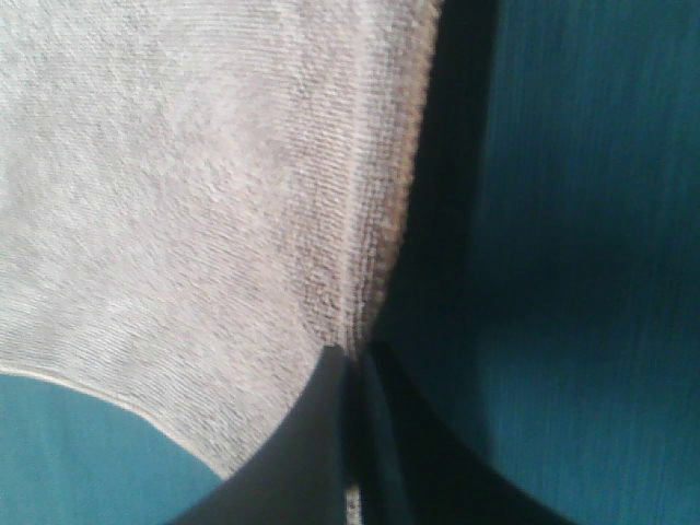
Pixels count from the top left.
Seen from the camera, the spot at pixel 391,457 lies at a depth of 8 cm.
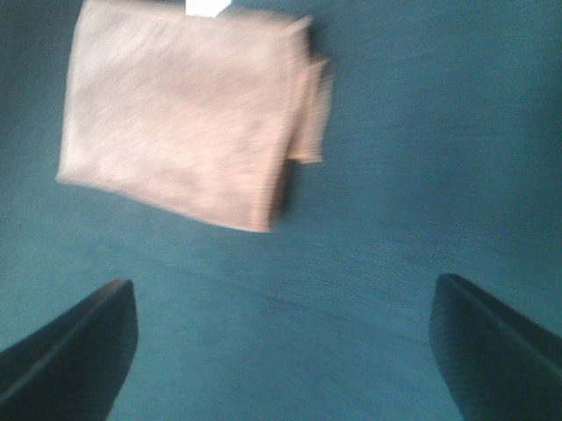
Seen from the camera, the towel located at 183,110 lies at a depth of 31 cm.
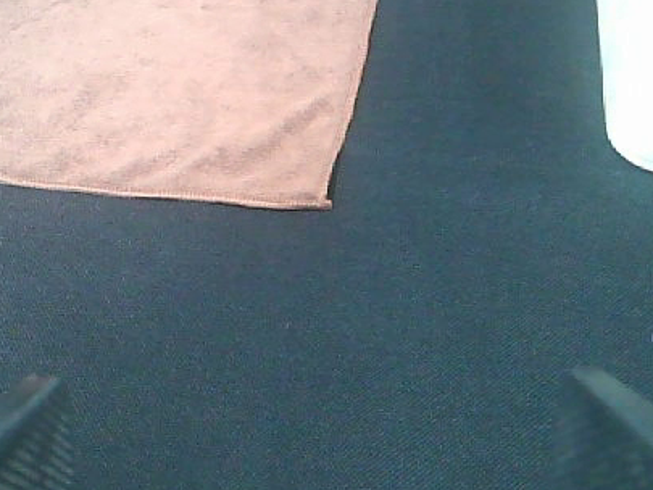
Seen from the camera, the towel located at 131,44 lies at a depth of 49 cm.
